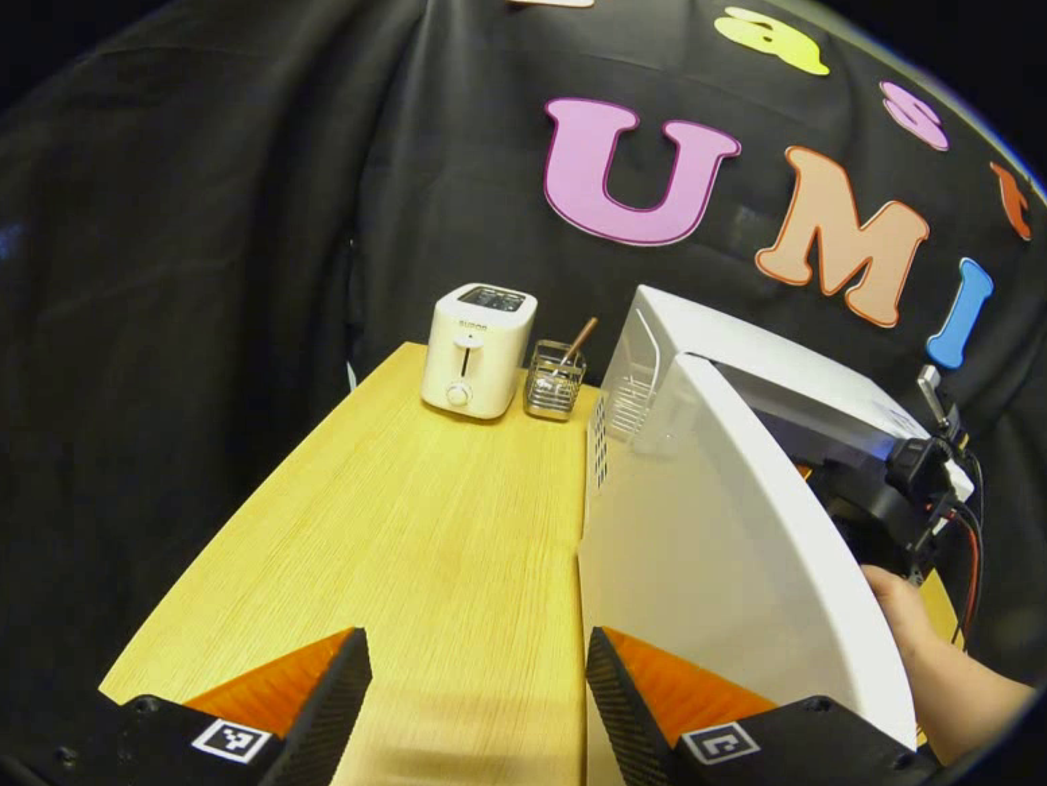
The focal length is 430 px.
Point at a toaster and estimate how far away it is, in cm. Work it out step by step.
Location: (479, 348)
Edges: (429, 340), (522, 361)
Apparent size = √((522 - 429)² + (361 - 340)²) = 95 px
True size ≈ 12.3 cm
Depth = focal length × true size / apparent size = 430 × 12.3 / 95 = 55.7 cm
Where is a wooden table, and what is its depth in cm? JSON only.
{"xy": [417, 550], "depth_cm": 37.3}
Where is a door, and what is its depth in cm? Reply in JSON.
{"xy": [740, 564], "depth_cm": 15.8}
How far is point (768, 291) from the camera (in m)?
0.577
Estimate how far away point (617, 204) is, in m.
0.578
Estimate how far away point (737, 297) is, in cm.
60.4
